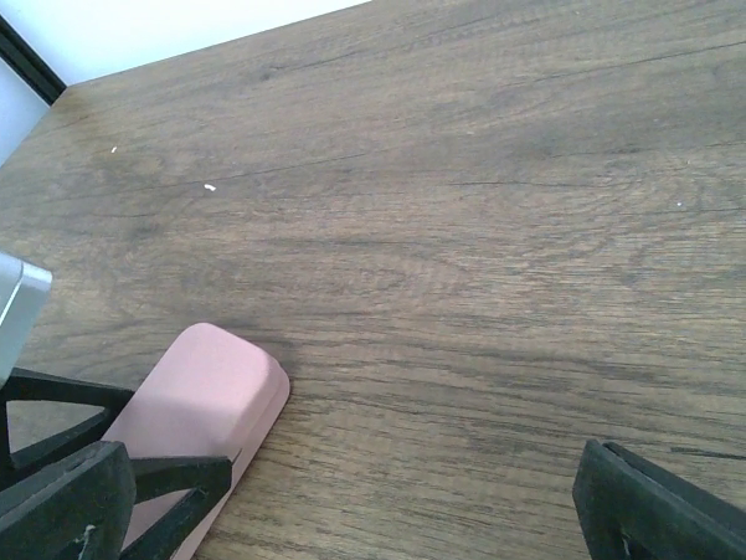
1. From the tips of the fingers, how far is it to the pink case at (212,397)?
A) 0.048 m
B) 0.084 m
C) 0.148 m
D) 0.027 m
C) 0.148 m
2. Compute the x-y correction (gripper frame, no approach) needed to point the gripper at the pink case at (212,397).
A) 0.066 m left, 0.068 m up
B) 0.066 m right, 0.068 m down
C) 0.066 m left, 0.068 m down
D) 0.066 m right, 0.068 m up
C) 0.066 m left, 0.068 m down
